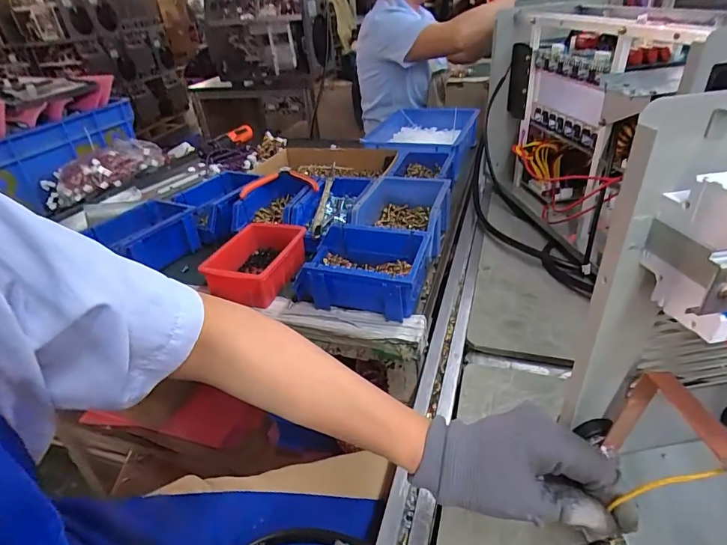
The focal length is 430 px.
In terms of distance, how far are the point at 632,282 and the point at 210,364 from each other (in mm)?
308

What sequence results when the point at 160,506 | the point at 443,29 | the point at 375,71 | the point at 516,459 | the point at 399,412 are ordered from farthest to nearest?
the point at 375,71, the point at 443,29, the point at 160,506, the point at 399,412, the point at 516,459

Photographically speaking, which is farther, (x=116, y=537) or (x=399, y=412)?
(x=116, y=537)

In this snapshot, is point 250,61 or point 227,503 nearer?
point 227,503

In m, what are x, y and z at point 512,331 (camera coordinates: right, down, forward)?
(0.185, 0.073, 0.537)

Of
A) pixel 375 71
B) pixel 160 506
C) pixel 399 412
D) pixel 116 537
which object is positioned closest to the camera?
pixel 399 412

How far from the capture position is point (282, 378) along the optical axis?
0.346m

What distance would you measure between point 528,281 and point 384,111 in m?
0.978

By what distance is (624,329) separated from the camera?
28.8 centimetres

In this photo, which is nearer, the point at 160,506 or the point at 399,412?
the point at 399,412

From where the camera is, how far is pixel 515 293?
0.590m

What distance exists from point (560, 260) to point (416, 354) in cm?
28.8

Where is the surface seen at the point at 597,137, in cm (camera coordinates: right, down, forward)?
(32.0, -18.5, 59.1)

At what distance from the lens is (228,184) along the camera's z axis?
0.801 meters

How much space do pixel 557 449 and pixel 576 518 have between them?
0.047 meters

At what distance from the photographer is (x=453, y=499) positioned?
30.0 centimetres

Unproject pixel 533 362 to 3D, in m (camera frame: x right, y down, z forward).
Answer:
(0.197, 0.105, 0.502)

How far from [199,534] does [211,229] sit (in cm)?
43.3

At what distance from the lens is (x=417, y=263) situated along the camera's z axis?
1.670 ft

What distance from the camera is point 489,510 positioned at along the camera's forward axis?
28.9 cm

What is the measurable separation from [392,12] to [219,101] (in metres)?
1.222

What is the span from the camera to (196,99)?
84.85 inches

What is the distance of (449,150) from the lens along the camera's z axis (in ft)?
2.623
